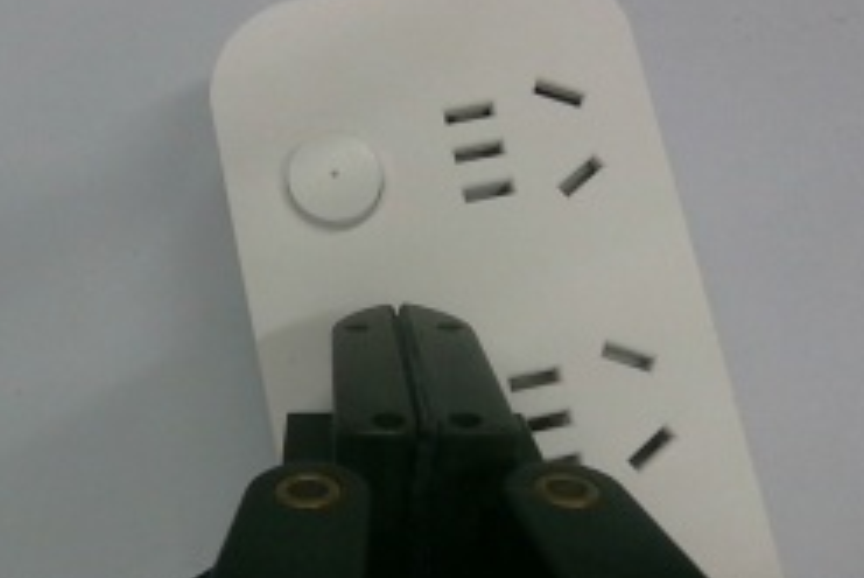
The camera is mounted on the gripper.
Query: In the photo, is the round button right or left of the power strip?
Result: Left.
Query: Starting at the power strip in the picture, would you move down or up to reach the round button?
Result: Up.
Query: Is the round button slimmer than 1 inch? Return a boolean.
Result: True
